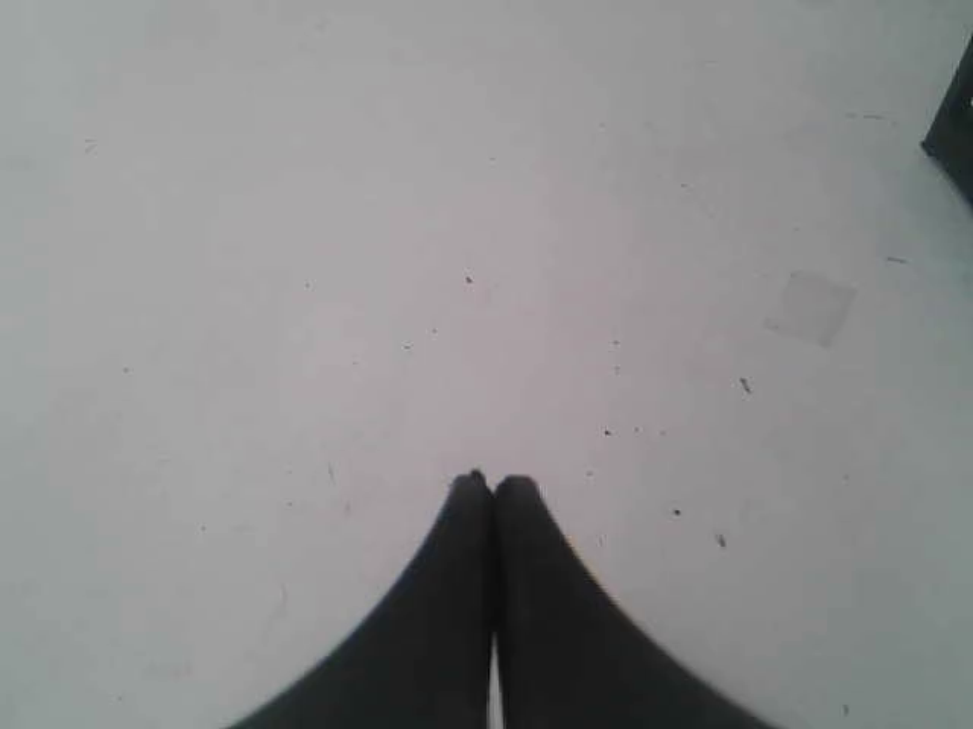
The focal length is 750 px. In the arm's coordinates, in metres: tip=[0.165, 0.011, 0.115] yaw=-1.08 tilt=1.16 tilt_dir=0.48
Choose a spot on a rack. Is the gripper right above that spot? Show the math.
Rack: at (957, 135)
Where the gripper would land: below the image
Gap right in the image: about 0.250 m
Gap up in the image: about 0.297 m
Image right, in the arm's axes = (cos(yaw), sin(yaw)) = (cos(-1.08), sin(-1.08)) = (0.471, -0.882)
Image up, in the arm's axes = (-sin(yaw), cos(yaw)) = (0.882, 0.471)
Move = gap right * image right + gap up * image up = 0.250 * (0.471, -0.882) + 0.297 * (0.882, 0.471) = (0.380, -0.081) m
Goal = tip + move = (0.165, 0.011) + (0.380, -0.081) = (0.545, -0.070) m
Length of the move = sqrt(0.380^2 + (-0.081)^2) = 0.389 m
Lined up (within 0.02 m)? 0.389 >= 0.02, so no
